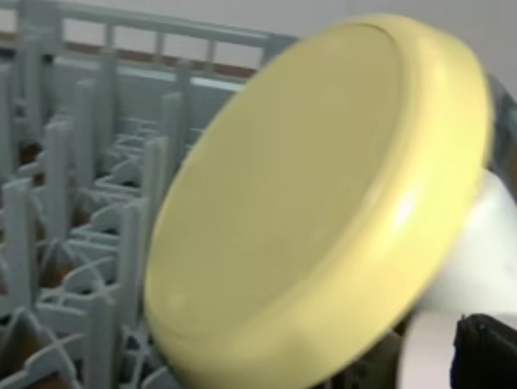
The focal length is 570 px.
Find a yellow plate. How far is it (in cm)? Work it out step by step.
Position in the image: (320, 198)
Endpoints: (191, 388), (438, 31)
Size in the image = sqrt((438 - 191)^2 + (388 - 31)^2) = 434 px
Actual size ≈ 16.2 cm
Depth = focal length * actual size / size in the image = 570 * 16.2 / 434 = 21.3 cm
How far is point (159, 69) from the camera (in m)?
0.443
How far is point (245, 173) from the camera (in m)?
0.252
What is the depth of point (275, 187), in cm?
22.5
